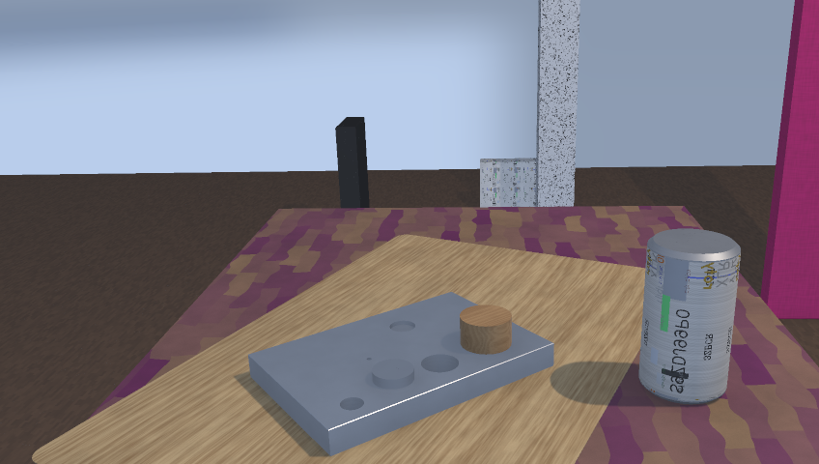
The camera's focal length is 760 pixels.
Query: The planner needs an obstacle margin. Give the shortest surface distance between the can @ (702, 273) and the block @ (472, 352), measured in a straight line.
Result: roughly 7.0 cm
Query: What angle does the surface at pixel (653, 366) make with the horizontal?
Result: roughly 90 deg
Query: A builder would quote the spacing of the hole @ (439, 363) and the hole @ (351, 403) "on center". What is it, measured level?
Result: roughly 8.8 cm
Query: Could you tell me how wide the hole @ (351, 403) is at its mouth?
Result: roughly 1.8 cm
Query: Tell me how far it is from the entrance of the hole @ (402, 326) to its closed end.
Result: roughly 0.4 cm
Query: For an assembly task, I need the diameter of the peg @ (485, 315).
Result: roughly 4.3 cm
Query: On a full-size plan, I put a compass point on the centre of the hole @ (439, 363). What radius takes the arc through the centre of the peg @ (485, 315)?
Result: roughly 5.2 cm
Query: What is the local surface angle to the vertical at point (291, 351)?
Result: roughly 90 deg
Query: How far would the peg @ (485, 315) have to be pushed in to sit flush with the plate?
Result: roughly 2.5 cm
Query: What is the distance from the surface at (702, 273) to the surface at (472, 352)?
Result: roughly 19.1 cm
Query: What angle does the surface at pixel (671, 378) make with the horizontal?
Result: roughly 90 deg
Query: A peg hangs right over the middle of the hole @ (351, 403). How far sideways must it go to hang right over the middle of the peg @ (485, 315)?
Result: roughly 14.0 cm
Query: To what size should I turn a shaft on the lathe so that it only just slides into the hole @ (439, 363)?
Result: roughly 3.1 cm
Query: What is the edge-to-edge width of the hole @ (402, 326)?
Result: roughly 2.3 cm
